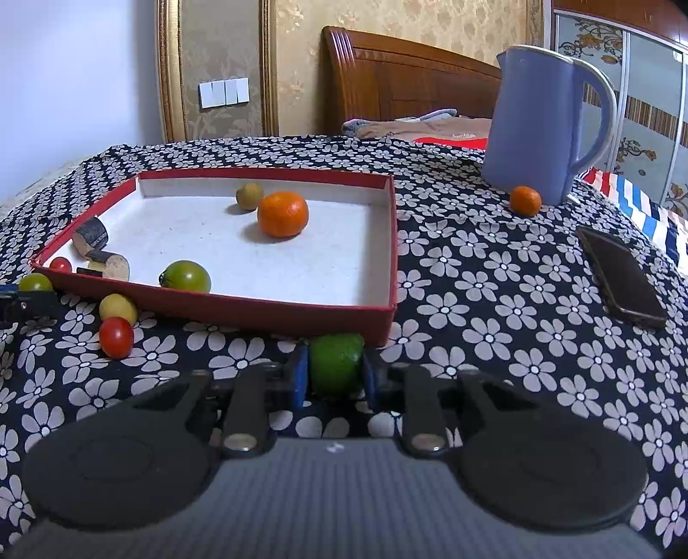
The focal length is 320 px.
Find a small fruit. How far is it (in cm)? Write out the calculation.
Location: (283, 212)
Edges: (257, 214), (308, 214)
Size in pixels = 308 - 257 = 51 px
True size ~ 4.4 cm
Distance = focal length * true size / size in pixels = 320 * 4.4 / 51 = 27.6 cm
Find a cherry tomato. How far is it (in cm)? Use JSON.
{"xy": [115, 330], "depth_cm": 16.3}
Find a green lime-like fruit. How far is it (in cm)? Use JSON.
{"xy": [182, 274], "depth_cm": 19.2}
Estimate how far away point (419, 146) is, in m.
0.58
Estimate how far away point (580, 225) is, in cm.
31.4
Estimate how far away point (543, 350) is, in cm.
17.9
